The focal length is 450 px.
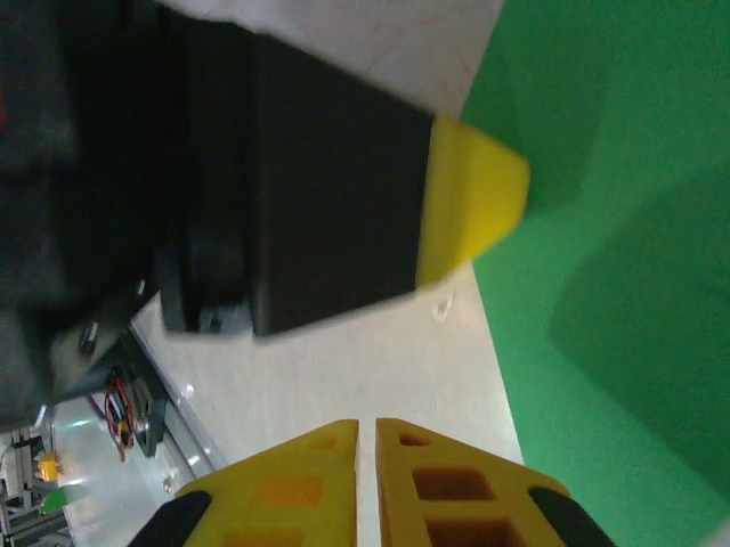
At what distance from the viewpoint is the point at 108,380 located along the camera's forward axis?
37.0 cm

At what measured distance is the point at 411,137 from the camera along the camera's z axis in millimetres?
80

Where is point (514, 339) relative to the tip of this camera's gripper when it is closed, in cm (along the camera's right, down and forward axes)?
(4.0, -1.8, 2.6)

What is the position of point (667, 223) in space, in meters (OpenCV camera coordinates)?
(0.063, -0.010, 0.090)

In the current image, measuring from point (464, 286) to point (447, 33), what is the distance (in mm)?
70

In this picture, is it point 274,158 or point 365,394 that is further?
point 365,394

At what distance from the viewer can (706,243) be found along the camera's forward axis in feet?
0.283

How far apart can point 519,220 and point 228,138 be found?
2.77 inches

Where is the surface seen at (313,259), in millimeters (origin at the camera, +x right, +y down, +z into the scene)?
(-9, -3, 87)

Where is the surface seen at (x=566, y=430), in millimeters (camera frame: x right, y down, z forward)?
(52, 39, 111)

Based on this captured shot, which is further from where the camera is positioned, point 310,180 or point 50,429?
point 50,429

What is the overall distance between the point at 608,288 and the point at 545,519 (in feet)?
0.200

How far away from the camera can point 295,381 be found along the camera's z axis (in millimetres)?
197

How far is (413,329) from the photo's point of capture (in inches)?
5.67

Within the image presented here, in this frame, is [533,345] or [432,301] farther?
[432,301]

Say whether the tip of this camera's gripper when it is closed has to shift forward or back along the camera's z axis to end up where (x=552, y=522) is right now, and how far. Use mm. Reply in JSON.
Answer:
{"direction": "back", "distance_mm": 37}

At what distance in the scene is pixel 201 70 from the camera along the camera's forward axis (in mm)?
78

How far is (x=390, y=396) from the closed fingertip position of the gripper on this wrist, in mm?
63

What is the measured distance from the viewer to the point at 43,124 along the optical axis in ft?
0.178

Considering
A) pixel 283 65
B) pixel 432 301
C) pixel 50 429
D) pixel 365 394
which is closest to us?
pixel 283 65

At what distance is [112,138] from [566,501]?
81 mm

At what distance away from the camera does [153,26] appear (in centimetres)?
7.1

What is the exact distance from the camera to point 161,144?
7.9 centimetres

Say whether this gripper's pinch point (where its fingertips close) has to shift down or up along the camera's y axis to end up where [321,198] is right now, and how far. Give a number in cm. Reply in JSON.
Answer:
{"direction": "up", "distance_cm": 4.9}

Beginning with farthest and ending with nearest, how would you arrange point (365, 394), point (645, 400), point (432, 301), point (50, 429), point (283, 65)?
point (50, 429) → point (365, 394) → point (432, 301) → point (645, 400) → point (283, 65)

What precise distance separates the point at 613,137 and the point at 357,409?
12.2cm

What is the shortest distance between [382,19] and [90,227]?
113 millimetres
